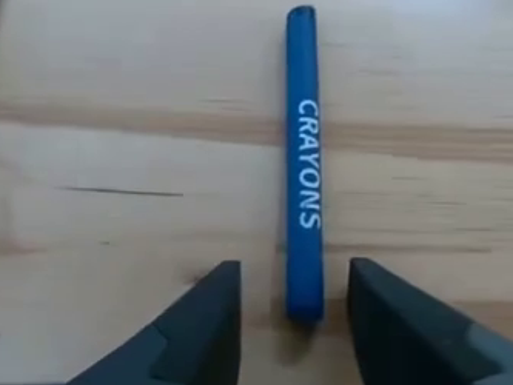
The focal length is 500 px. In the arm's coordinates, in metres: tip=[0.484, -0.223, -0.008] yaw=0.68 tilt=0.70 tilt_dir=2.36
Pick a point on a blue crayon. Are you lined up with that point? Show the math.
Blue crayon: at (302, 162)
Spot straight below the gripper: (302, 279)
Gap right in the image ~ 0.001 m
Gap up in the image ~ 0.025 m
Image right, in the arm's axes = (cos(yaw), sin(yaw)) = (cos(0.68), sin(0.68)) = (0.778, 0.629)
Image up, in the arm's axes = (-sin(yaw), cos(yaw)) = (-0.629, 0.778)
Move = gap right * image right + gap up * image up = 0.001 * (0.778, 0.629) + 0.025 * (-0.629, 0.778) = (-0.015, 0.020) m
New position = tip + move = (0.484, -0.223) + (-0.015, 0.020) = (0.469, -0.203) m
Distance to move = sqrt((-0.015)**2 + 0.020**2) = 0.025 m
Lined up (within 0.02 m)? 0.025 >= 0.02, so no
